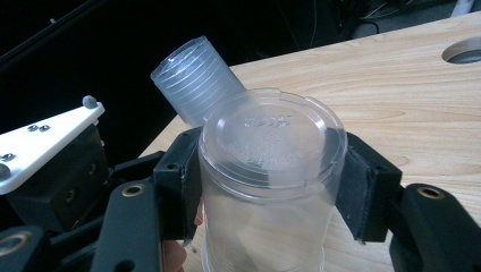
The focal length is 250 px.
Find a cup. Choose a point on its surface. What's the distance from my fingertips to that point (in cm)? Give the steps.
Where the fingertips would meet: pixel (259, 150), depth ≈ 11.2 cm
Cup: pixel (193, 76), depth ≈ 16.3 cm
Forward = object depth - fingertip depth = 16.3 - 11.2 = 5.1 cm
Right of the fingertips ≈ -4.0 cm
Down from the fingertips ≈ -4.6 cm
Straight-line distance = sqrt(forward^2 + right^2 + down^2) = sqrt(5.1^2 + (-4.0)^2 + (-4.6)^2) = 7.9 cm
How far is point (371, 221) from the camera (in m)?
0.075
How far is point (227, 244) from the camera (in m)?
0.090
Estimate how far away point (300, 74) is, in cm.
44.7
